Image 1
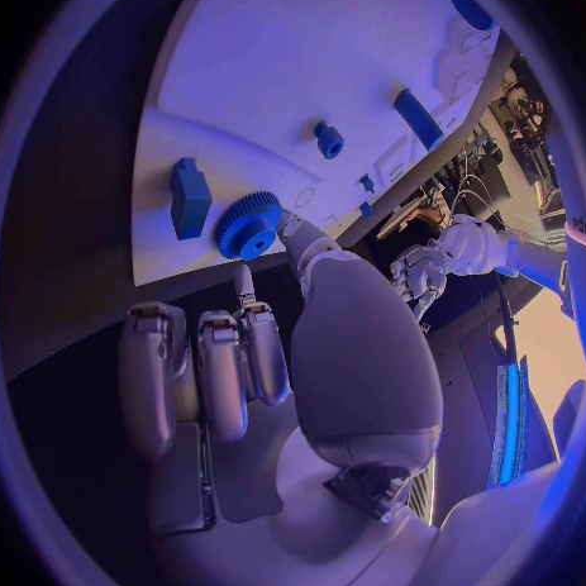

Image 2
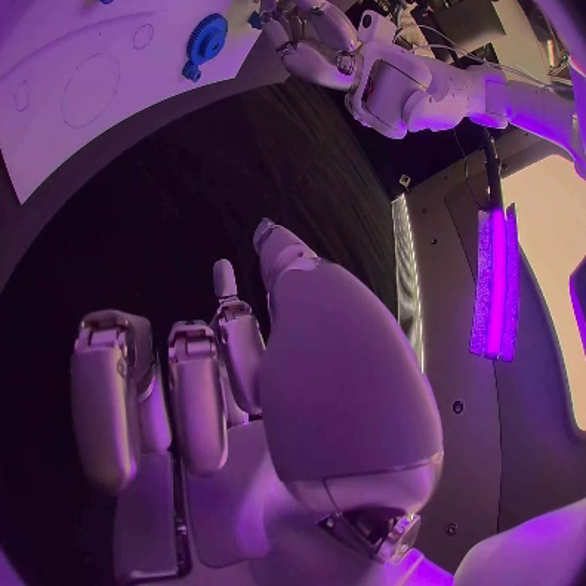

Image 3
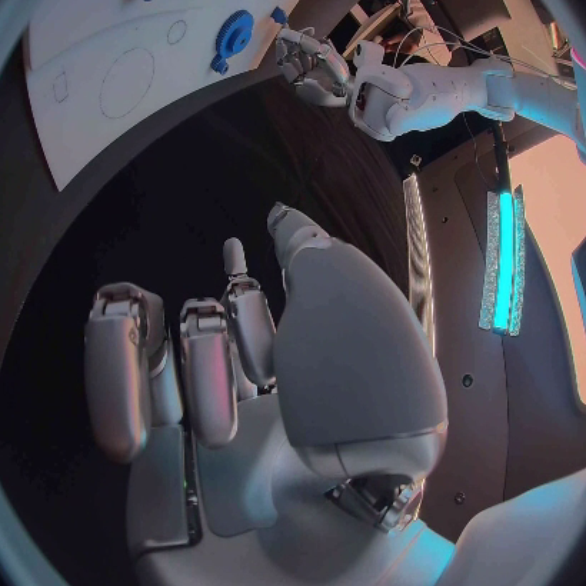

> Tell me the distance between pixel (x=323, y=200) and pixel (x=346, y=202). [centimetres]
27.6 centimeters
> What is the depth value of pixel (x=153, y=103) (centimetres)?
15.3 centimeters
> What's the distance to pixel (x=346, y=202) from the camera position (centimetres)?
121.5 centimeters
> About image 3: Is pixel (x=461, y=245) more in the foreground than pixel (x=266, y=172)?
No
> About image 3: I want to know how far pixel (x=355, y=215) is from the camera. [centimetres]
126.8 centimeters
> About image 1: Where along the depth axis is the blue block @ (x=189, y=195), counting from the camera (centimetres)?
5.6 centimeters
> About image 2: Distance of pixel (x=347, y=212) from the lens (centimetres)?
150.7 centimeters
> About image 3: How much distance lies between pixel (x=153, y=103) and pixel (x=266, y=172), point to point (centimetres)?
65.4 centimeters
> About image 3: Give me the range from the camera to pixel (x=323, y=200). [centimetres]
102.8 centimeters
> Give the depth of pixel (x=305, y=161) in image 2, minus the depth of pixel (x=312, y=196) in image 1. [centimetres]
103.1 centimeters
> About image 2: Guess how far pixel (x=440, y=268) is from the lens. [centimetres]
191.6 centimeters
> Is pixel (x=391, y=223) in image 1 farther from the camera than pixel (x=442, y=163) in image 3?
No
